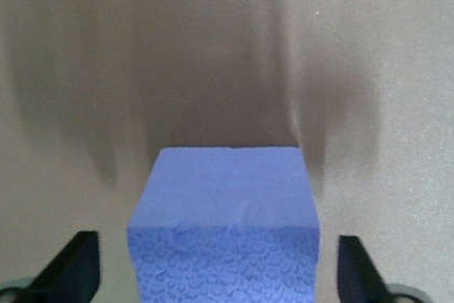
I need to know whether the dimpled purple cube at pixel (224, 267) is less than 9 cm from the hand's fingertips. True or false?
true
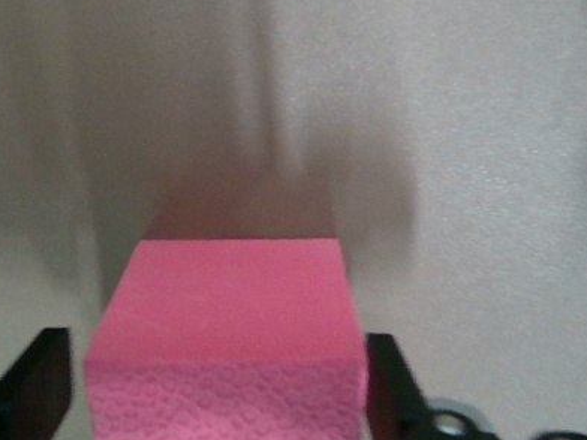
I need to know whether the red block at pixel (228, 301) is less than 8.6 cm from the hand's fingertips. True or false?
true
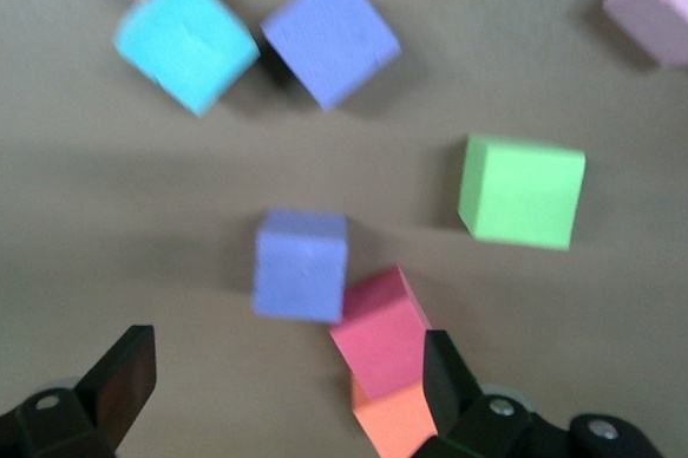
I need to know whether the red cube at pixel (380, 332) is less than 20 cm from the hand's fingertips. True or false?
true
